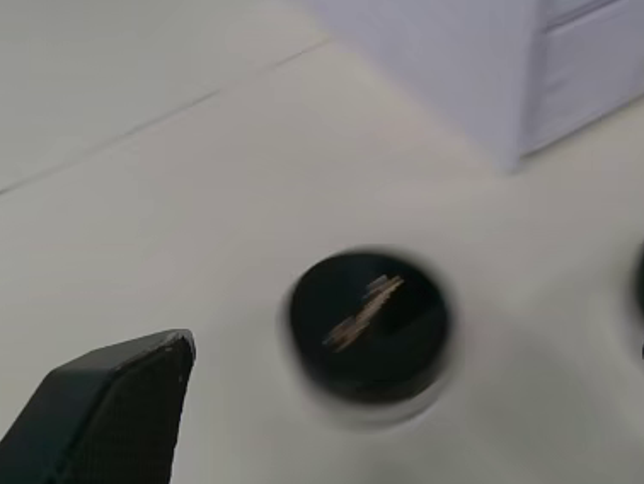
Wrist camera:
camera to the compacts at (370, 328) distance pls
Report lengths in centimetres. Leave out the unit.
20.1
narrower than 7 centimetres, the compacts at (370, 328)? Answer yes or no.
Yes.
